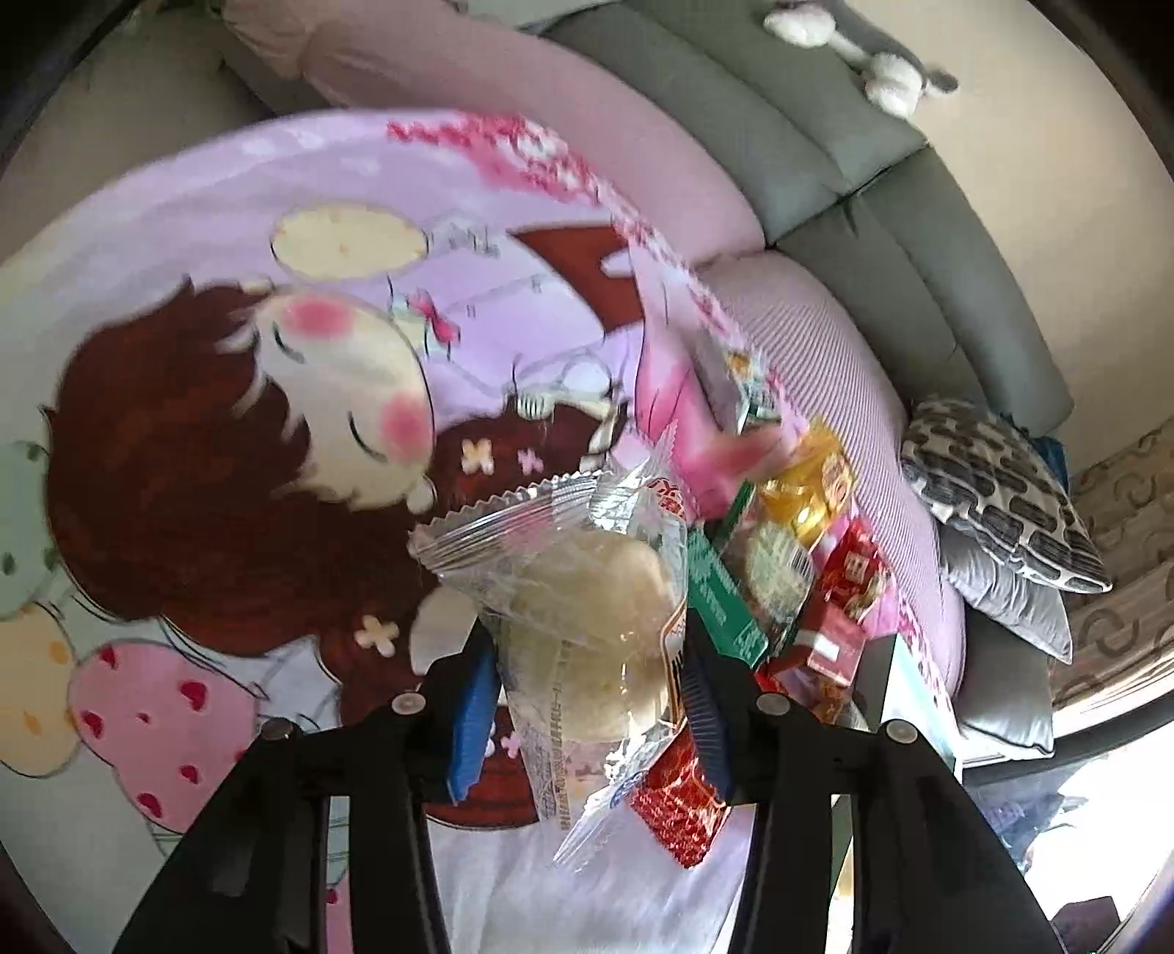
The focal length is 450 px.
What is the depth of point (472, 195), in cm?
20.2
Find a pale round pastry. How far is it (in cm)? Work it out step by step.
Location: (593, 604)
Opposite edges: (502, 628), (659, 642)
Span in pixels = sqrt((659 - 502)^2 + (642 - 628)^2) = 158 px
True span ≈ 3.7 cm
Depth = focal length * true span / span in pixels = 450 * 3.7 / 158 = 10.5 cm
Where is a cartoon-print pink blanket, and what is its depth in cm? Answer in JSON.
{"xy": [312, 336], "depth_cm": 13.2}
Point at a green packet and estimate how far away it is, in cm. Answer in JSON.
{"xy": [735, 634], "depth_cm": 18.0}
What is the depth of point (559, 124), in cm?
37.8
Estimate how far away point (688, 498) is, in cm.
22.8
